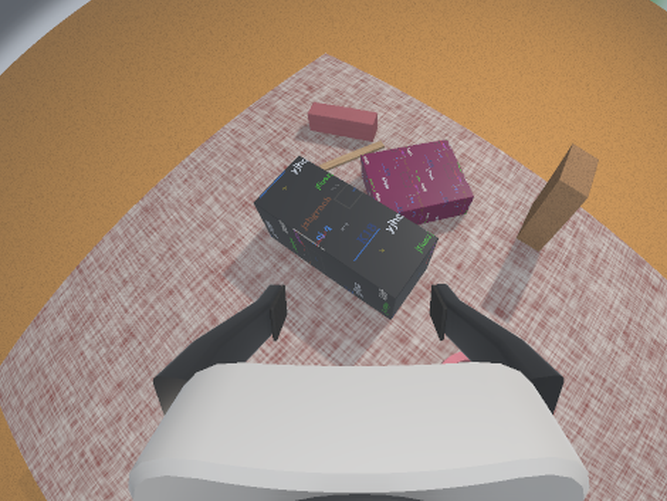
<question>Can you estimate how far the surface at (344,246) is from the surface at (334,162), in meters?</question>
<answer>0.242</answer>
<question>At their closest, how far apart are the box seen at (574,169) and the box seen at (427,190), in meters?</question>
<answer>0.096</answer>
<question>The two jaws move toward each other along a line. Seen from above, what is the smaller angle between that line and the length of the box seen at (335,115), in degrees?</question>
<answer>16</answer>
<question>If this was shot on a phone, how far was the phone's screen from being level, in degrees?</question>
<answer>25</answer>
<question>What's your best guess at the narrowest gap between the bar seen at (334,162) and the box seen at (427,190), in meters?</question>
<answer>0.036</answer>
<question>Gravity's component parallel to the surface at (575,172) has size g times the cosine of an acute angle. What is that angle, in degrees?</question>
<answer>90</answer>
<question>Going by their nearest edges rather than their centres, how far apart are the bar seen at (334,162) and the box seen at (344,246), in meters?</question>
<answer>0.051</answer>
